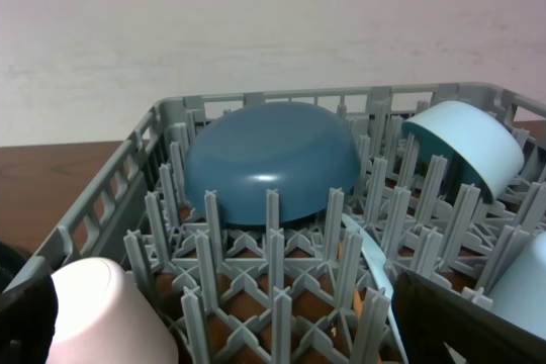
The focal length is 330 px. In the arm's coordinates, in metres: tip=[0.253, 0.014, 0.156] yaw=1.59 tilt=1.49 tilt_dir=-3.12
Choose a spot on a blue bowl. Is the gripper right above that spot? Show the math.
Blue bowl: at (279, 147)
Spot straight below the gripper: below the image
Offset right in the image ~ 0.045 m
Offset up in the image ~ 0.226 m
Image right, in the arm's axes = (cos(yaw), sin(yaw)) = (cos(1.59), sin(1.59)) = (-0.019, 1.000)
Image up, in the arm's axes = (-sin(yaw), cos(yaw)) = (-1.000, -0.019)
Move = offset right * image right + offset up * image up = 0.045 * (-0.019, 1.000) + 0.226 * (-1.000, -0.019) = (-0.227, 0.041) m
New position = tip + move = (0.253, 0.014) + (-0.227, 0.041) = (0.026, 0.055) m
Distance to move = sqrt((-0.227)**2 + 0.041**2) = 0.231 m
Lined up (within 0.02 m)? 0.231 >= 0.02, so no
